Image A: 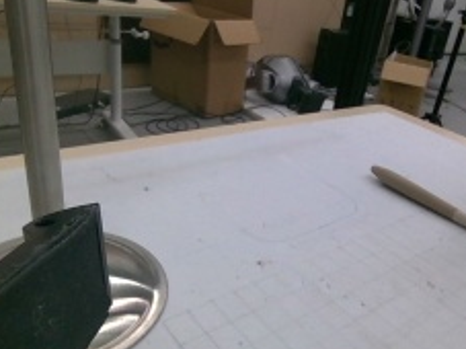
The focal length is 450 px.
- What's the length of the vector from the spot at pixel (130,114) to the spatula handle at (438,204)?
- About 2.120 m.
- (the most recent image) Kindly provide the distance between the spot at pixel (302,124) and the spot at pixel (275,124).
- About 0.046 m.
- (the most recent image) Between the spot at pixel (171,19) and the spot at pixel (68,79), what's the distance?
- About 0.608 m.
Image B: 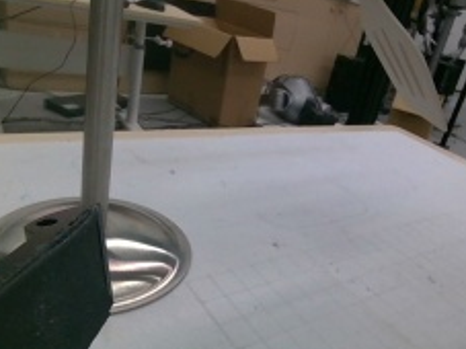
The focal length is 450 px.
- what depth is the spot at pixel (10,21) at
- About 1.948 m.
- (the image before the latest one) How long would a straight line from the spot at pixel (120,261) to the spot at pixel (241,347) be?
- About 0.119 m.
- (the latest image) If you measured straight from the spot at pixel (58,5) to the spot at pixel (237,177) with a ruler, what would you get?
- About 1.288 m.
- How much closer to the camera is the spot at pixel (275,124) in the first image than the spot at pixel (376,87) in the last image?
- 1.075 m.
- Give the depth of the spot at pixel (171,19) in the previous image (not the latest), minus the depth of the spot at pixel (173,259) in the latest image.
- 2.032 m.
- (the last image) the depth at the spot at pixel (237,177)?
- About 0.516 m.
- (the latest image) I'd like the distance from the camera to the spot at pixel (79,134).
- About 0.545 m.
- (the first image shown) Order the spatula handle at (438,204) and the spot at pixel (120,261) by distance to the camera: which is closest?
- The spot at pixel (120,261).
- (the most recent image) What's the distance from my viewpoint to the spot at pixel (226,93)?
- About 2.452 m.
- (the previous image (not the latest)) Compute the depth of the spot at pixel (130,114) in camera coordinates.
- About 2.426 m.
